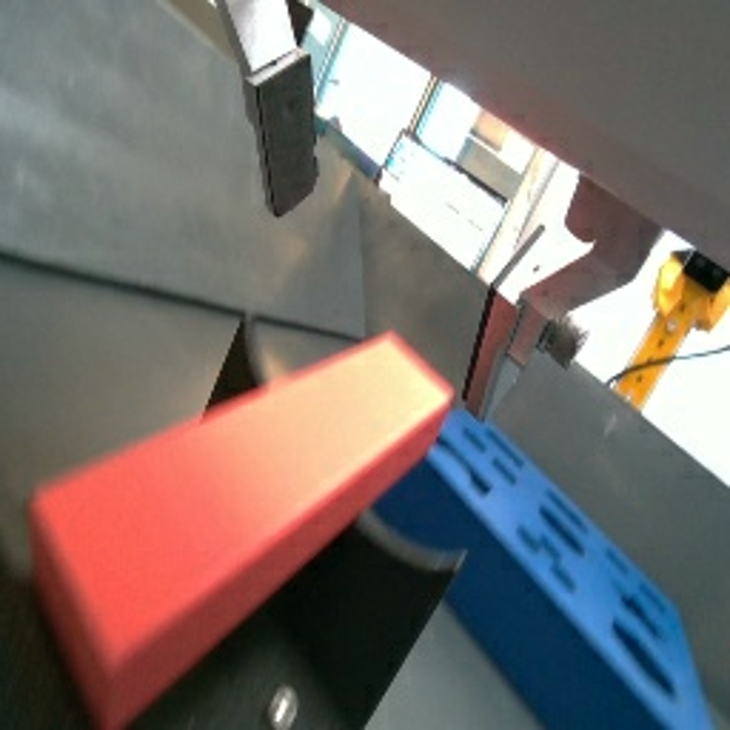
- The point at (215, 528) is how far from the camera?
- ~114 mm
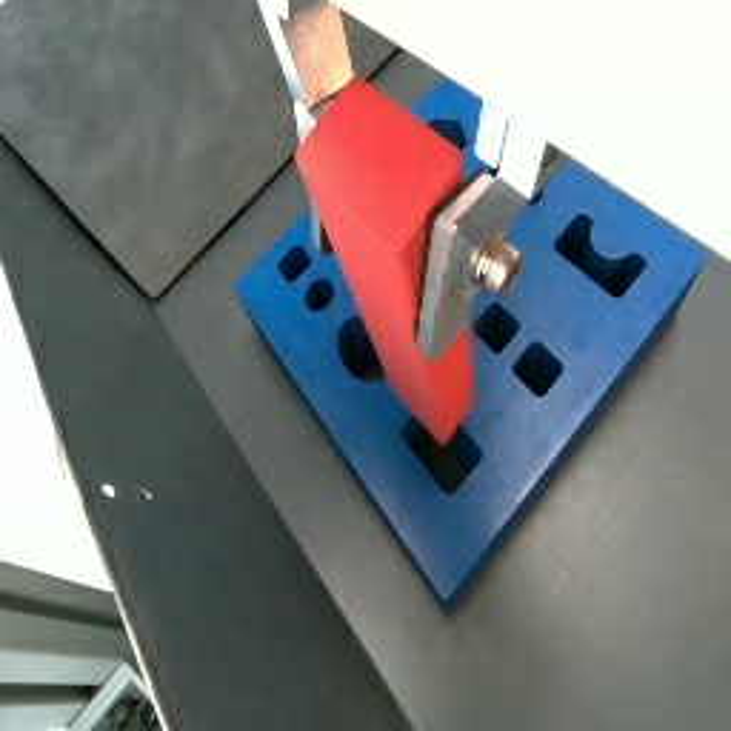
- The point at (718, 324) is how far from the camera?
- ~307 mm
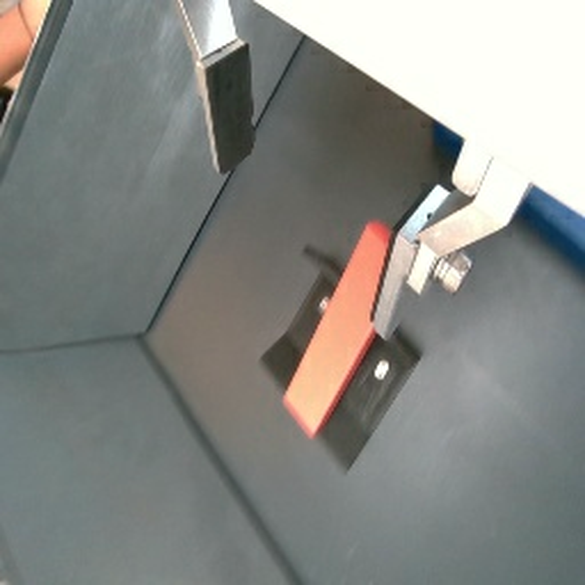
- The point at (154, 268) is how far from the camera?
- ~455 mm
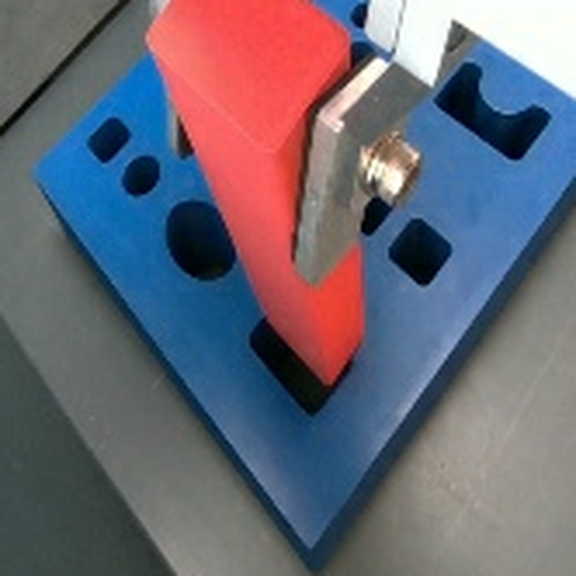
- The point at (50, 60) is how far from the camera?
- ~407 mm
